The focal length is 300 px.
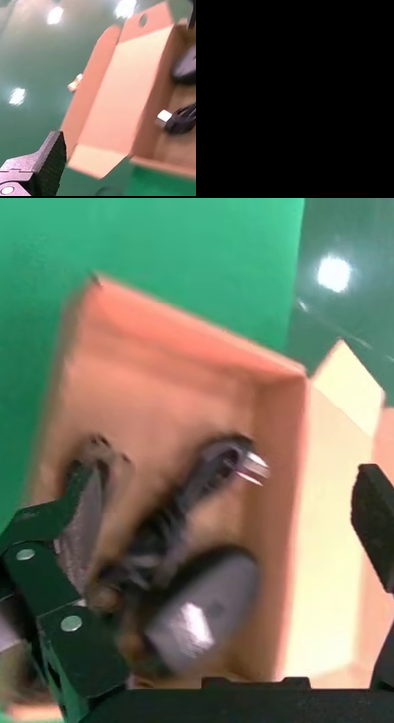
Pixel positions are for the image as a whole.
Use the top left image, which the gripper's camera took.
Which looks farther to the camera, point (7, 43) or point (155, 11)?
point (7, 43)

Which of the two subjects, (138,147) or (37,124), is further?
(37,124)

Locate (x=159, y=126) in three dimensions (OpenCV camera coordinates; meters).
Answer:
(0.100, 0.045, 0.470)

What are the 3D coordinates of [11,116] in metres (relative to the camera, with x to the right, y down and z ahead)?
(-0.548, 0.125, 2.029)

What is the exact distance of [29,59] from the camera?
2.21m

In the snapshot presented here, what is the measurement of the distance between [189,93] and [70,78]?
1421mm

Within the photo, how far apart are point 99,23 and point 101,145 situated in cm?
153.3

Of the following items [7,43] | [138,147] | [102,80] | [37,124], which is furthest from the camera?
[7,43]

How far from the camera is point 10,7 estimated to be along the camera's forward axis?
2713mm

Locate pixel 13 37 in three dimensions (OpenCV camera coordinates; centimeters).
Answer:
(-63.5, -45.8, 247.3)

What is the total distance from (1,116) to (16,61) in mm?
434

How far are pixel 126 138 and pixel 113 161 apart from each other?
41 mm

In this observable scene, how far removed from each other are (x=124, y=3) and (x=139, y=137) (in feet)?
5.12

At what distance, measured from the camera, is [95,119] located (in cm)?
55.9

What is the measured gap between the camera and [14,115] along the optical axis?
6.629 feet

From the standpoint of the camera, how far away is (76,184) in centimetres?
142.4

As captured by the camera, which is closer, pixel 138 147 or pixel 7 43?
pixel 138 147

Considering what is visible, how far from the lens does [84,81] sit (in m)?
0.63

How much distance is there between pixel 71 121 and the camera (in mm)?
595

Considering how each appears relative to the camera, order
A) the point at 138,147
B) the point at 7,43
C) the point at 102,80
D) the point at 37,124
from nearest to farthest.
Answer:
the point at 138,147 → the point at 102,80 → the point at 37,124 → the point at 7,43

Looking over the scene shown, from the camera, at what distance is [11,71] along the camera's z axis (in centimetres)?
227.4

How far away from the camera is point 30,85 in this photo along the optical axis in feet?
6.76

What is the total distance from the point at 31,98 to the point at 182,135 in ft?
5.38
